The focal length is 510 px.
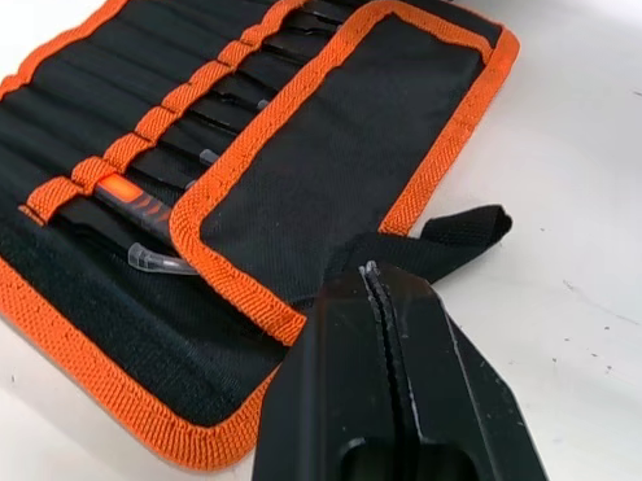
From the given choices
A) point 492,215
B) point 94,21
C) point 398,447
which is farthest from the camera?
point 94,21

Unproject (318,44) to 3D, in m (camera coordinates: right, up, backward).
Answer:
(-0.001, 0.080, -0.208)

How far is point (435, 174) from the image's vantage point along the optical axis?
0.17 m

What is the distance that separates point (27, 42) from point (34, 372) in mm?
156

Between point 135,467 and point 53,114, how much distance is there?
0.424 ft

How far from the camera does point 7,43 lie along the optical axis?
0.723ft

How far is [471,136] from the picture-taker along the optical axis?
19.1cm

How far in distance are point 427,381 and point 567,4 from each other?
0.24m

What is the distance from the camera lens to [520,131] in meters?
0.19

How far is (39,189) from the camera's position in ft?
0.52

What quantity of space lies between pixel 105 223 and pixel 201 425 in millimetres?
67

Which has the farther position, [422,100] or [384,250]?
[422,100]

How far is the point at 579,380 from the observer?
13.8 cm

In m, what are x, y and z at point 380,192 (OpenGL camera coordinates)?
(0.019, 0.016, -0.166)

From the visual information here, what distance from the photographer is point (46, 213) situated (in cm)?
15.3

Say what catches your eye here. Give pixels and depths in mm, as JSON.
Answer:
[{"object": "black fabric strap", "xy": [454, 240], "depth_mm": 155}]

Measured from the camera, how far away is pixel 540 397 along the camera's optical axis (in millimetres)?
136

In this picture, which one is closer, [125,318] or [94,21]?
[125,318]
